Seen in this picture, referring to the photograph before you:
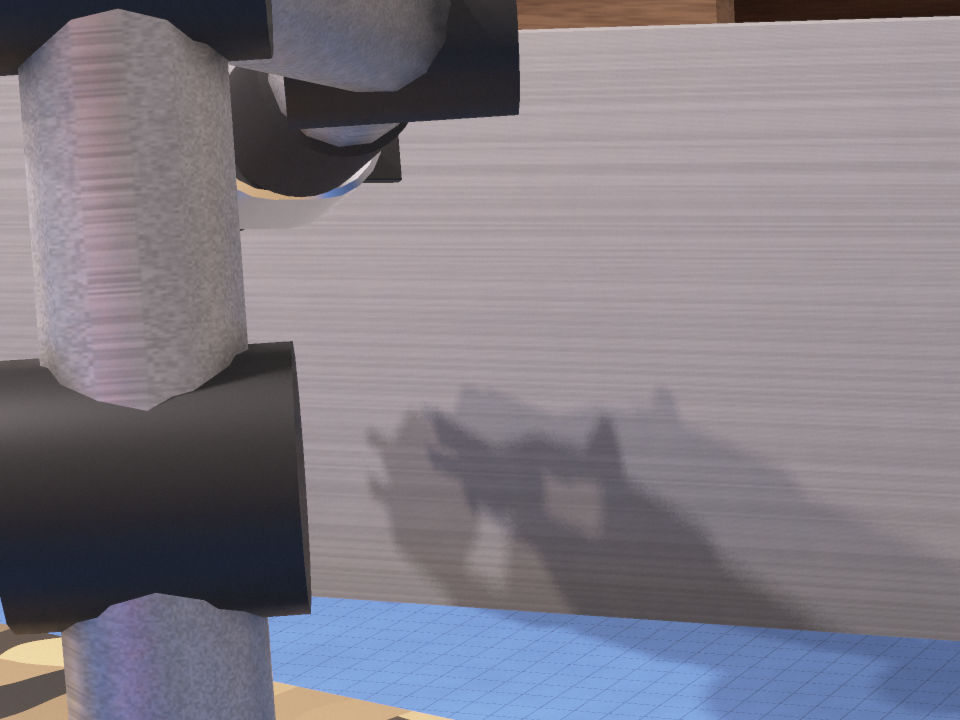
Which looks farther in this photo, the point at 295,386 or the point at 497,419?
the point at 497,419

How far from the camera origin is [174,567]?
2.361ft

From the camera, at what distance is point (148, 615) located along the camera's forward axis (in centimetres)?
72.7

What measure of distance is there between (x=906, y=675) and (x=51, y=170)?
0.506 m

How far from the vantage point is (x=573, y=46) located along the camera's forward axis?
1252mm

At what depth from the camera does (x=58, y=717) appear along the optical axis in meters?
1.124

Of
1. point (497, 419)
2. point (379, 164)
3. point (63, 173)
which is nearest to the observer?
point (63, 173)

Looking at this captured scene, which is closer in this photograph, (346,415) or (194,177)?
(194,177)

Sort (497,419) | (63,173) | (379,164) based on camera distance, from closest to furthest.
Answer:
(63,173) < (379,164) < (497,419)

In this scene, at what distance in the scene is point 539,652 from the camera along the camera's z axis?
1.182 metres

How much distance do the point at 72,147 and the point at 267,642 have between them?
0.136m

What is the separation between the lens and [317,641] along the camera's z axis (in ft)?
4.003

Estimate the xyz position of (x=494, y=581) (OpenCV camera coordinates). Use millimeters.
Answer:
(7, 99, 1317)

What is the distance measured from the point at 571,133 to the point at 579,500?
162 millimetres

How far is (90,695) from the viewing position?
0.738m

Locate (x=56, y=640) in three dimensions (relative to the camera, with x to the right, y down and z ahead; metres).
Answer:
(-0.179, 0.118, 1.238)

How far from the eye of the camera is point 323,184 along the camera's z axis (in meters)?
1.068

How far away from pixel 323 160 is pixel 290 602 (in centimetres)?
32.6

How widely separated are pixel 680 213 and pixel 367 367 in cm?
17.2

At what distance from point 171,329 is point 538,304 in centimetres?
56.9

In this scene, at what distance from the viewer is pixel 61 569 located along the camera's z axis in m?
0.718

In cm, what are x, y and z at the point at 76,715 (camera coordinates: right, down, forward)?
(-10.2, 9.0, 74.5)
